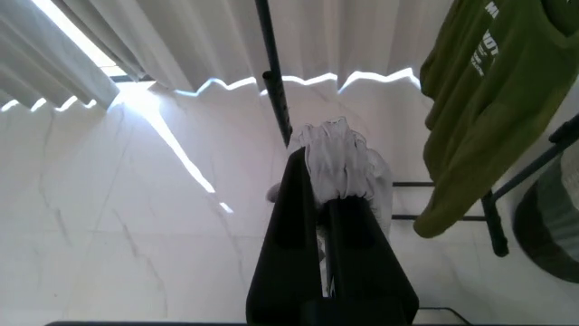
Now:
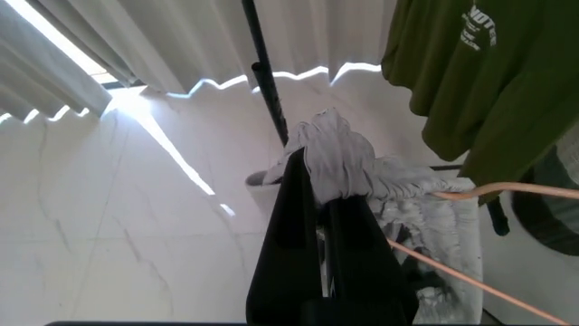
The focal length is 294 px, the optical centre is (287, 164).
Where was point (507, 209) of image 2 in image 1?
[507, 231]
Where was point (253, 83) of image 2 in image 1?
[261, 86]
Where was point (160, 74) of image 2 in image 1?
[170, 71]
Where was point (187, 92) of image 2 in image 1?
[195, 91]
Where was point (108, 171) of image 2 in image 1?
[111, 164]
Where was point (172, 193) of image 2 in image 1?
[173, 190]
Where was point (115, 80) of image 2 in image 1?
[124, 73]
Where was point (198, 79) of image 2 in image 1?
[207, 78]
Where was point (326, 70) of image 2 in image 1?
[335, 77]
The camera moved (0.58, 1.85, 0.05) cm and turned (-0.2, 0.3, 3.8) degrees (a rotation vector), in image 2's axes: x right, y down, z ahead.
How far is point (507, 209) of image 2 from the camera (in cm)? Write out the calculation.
Match in image 1: (507, 231)
Lens distortion: small
With the camera's turn undone = (507, 231) rotated by (0.2, -0.3, -3.8) degrees = (508, 215)
Disparity in y = 215 − 209 = 6 px, too small to triangulate
Depth by eye ≈ 109.2 cm
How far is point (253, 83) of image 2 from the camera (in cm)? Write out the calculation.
Match in image 1: (261, 86)
Lens distortion: small
With the camera's turn undone = (261, 86) rotated by (0.2, -0.3, -3.8) degrees = (254, 87)
Disparity in y = 87 − 83 = 4 px, too small to triangulate
Depth by eye ≈ 152.8 cm
